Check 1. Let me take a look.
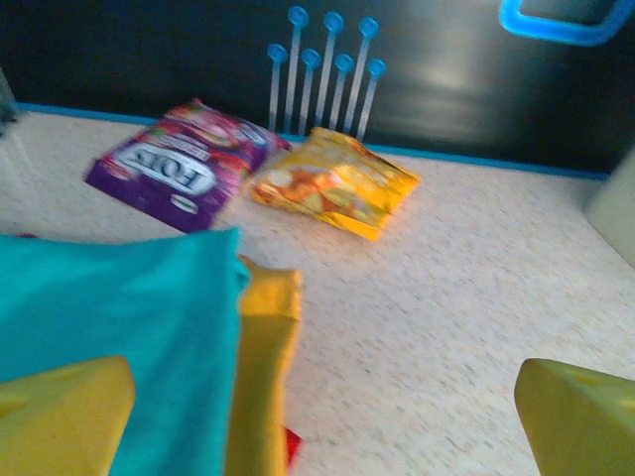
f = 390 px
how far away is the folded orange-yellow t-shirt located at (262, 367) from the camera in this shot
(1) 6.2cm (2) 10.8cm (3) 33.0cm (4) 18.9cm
(4)
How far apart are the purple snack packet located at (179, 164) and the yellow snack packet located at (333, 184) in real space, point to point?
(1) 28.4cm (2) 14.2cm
(2)
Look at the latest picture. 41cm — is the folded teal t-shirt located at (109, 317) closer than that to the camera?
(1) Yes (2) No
(1)
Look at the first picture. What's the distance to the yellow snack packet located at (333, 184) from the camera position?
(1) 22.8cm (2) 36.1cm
(2)
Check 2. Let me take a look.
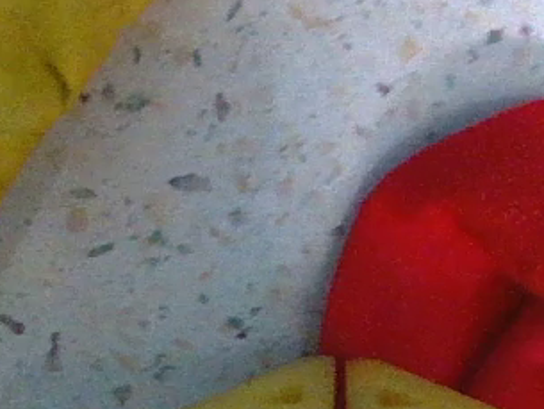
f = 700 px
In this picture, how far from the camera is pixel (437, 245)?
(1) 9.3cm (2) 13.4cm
(1)
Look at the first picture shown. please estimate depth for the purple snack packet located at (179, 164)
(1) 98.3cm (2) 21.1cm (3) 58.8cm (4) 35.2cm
(4)
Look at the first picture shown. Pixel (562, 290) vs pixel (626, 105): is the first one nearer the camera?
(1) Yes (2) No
(1)
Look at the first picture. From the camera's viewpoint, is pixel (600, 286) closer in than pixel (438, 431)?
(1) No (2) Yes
(1)
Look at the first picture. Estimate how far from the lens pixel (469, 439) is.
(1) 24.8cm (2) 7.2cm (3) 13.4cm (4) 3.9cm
(1)
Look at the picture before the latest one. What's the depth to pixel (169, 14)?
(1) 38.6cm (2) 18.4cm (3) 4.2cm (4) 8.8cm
(1)
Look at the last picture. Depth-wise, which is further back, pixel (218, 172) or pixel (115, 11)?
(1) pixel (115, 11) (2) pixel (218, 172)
(2)
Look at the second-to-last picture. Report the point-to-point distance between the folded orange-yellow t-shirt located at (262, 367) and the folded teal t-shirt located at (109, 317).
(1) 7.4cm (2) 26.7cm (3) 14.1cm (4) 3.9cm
(1)
